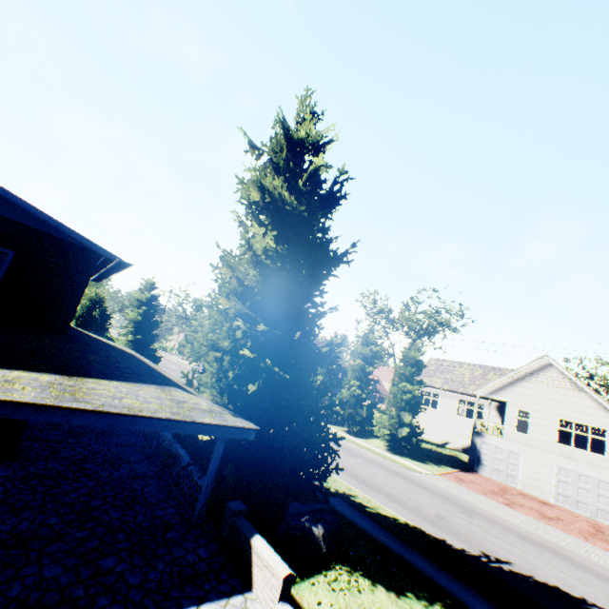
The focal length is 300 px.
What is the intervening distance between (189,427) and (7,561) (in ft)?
12.5

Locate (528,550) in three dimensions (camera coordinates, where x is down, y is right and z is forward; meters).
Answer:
(11.03, 10.05, 13.66)

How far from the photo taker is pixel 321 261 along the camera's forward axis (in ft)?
35.0

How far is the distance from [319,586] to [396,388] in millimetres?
23571

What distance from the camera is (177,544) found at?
7.62 metres

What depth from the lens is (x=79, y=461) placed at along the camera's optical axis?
10.4 meters

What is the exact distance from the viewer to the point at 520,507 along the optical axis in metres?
20.7

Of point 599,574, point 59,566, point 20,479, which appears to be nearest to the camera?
point 59,566

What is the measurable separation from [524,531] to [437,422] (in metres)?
20.2

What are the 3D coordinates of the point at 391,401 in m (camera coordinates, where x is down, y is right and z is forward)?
(9.21, 8.31, 29.05)

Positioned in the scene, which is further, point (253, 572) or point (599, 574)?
point (599, 574)

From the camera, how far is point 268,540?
8.89 metres

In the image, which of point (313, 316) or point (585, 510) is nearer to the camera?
point (313, 316)

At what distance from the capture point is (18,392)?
604 centimetres

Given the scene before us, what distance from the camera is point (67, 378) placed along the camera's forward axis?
7.39m

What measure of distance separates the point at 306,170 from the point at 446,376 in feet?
115

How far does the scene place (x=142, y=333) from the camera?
30703 millimetres

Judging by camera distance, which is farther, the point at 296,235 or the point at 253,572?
the point at 296,235

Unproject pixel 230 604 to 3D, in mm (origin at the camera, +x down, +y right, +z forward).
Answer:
(6170, -1516, 6258)

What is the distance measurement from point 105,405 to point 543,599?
14565 mm

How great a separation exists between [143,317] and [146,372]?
76.2ft

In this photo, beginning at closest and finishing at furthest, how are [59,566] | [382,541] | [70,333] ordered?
[59,566]
[382,541]
[70,333]

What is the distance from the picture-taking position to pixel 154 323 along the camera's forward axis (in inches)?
1234
